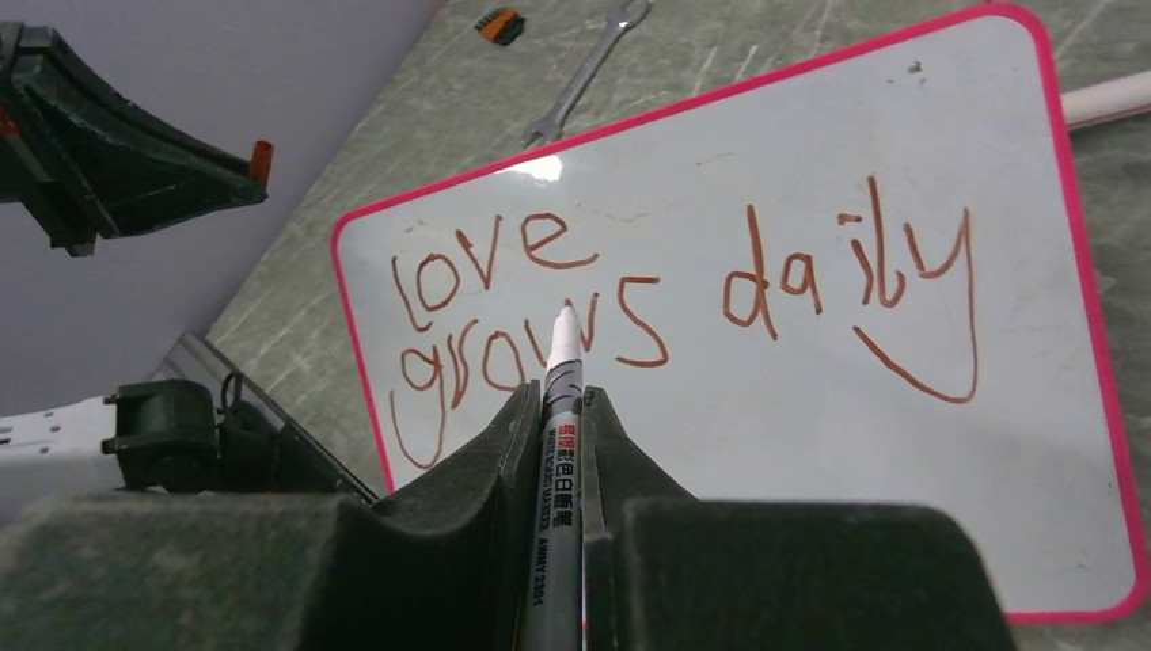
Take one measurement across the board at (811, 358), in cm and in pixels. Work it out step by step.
True span ≈ 41.6 cm
Endpoints: (378, 443), (1099, 302)
Apparent span = √((1099 − 378)² + (443 − 302)²) = 735 px
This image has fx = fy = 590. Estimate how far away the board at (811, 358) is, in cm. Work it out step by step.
Depth = focal length × true span / apparent span = 590 × 41.6 / 735 = 33.4 cm
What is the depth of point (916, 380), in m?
0.29
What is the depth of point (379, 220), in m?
0.39
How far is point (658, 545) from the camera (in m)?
0.03
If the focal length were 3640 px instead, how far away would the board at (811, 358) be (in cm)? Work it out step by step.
Depth = focal length × true span / apparent span = 3640 × 41.6 / 735 = 206.0 cm
